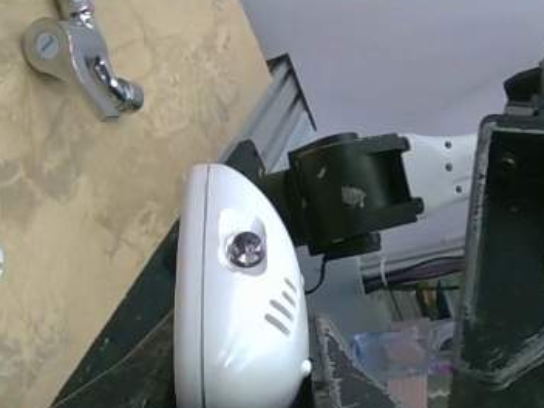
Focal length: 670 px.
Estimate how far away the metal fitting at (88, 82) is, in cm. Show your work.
Physical span: about 6.1 cm
Opposite edges: (53, 18), (109, 120)
Span in pixels = sqrt((109 - 53)^2 + (120 - 18)^2) = 116 px
Depth = focal length * physical span / span in pixels = 670 * 6.1 / 116 = 35.2 cm
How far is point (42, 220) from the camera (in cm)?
34.9
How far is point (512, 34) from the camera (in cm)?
71.9
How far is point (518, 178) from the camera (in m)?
0.200
